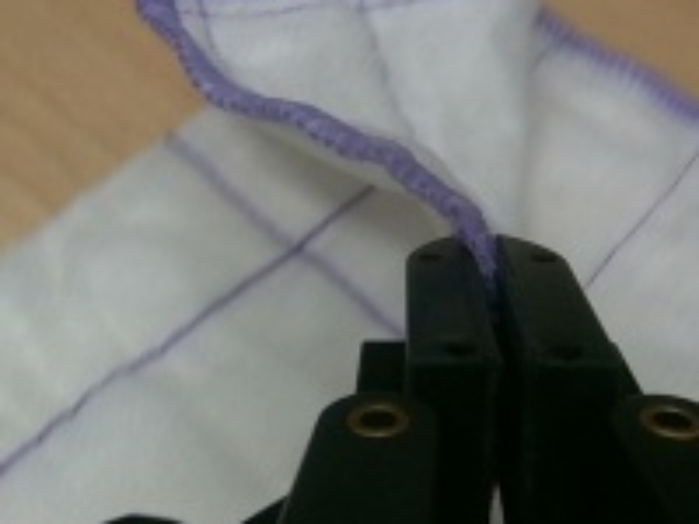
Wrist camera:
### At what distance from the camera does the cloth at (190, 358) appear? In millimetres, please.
Its depth is about 146 millimetres.

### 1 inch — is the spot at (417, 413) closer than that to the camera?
nope

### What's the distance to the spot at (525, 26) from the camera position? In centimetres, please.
About 17.5 centimetres.

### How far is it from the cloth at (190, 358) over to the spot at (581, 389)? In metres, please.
About 0.090 metres.

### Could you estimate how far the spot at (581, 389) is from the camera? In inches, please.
About 2.9 inches.

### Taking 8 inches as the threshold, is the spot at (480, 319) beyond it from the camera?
nope

